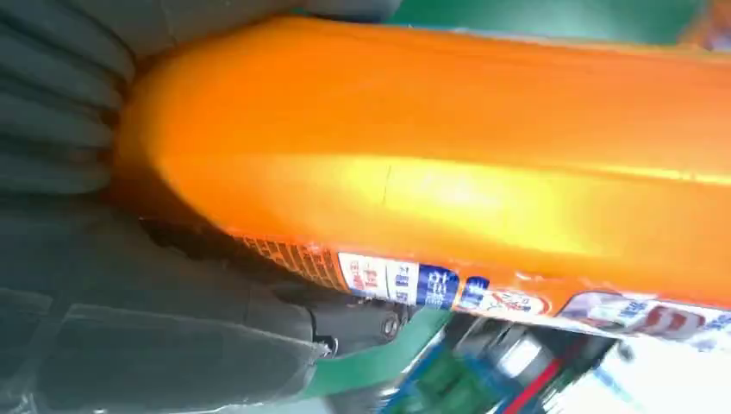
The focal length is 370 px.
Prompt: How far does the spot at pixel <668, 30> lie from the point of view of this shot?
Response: ~19.9in.

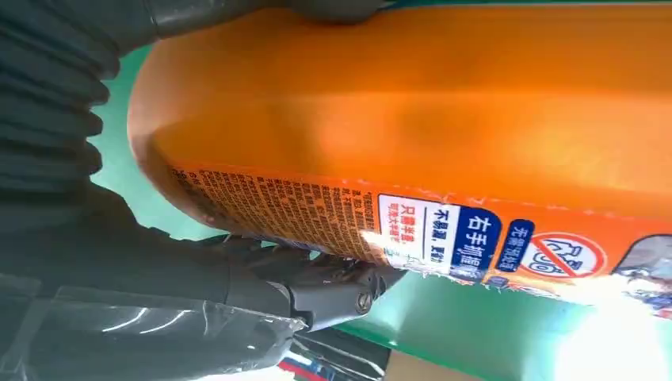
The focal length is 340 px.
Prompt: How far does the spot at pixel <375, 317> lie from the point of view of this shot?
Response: ~19.0in.

